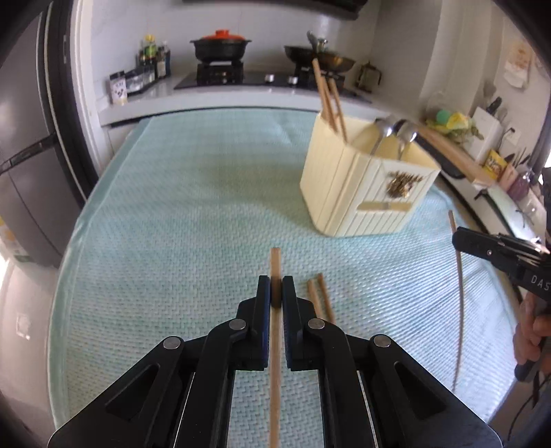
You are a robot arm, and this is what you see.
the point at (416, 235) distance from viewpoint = 306 mm
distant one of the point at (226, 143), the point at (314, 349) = The point at (226, 143)
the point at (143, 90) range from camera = 543 mm
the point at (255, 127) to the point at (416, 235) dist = 428 mm
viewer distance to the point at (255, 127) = 483 mm
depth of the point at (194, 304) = 199 mm
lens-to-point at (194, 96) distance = 501 mm
